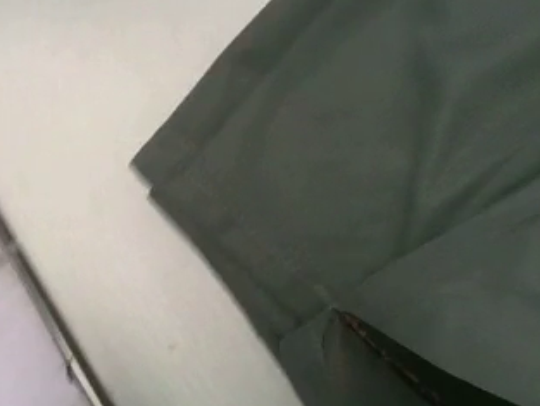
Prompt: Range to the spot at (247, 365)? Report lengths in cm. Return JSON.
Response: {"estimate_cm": 25.0}

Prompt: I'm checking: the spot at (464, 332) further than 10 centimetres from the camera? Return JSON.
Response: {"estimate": true}

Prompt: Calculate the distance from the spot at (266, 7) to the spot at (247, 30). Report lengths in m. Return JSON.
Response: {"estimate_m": 0.010}

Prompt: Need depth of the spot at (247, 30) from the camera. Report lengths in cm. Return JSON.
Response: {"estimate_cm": 25.7}

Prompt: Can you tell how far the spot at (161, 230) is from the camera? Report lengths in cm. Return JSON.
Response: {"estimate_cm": 26.4}

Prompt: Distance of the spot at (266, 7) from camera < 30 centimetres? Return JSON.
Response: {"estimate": true}

